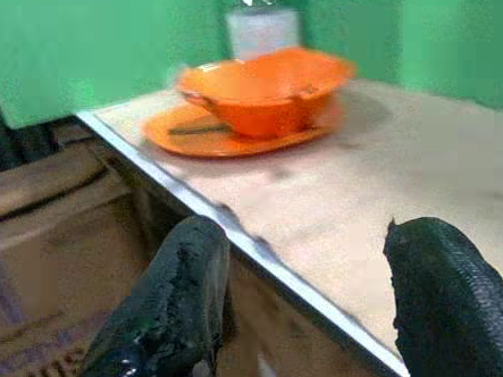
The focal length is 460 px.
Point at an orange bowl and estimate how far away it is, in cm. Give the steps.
Location: (287, 108)
Endpoints: (205, 107), (347, 80)
Apparent size = sqrt((347 - 205)**2 + (107 - 80)**2) = 145 px
Real size ~ 13.3 cm
Distance = focal length * real size / apparent size = 460 * 13.3 / 145 = 42.2 cm
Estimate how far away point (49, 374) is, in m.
0.784
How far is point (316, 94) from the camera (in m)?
0.415
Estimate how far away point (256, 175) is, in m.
0.399
